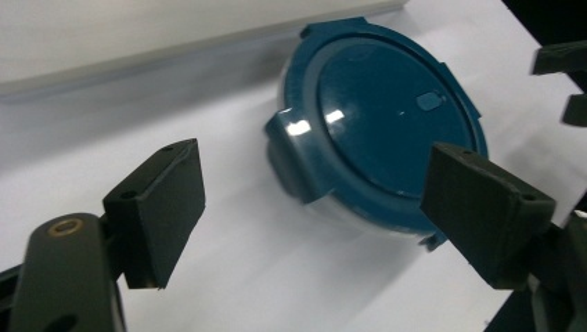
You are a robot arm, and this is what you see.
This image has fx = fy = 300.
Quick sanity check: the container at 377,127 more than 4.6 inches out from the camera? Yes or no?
Yes.
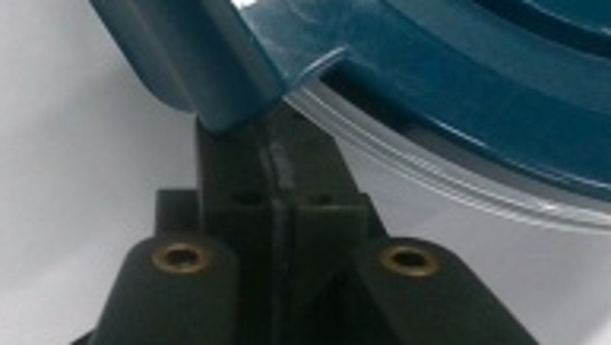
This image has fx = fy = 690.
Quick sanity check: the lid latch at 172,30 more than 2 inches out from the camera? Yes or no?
Yes.
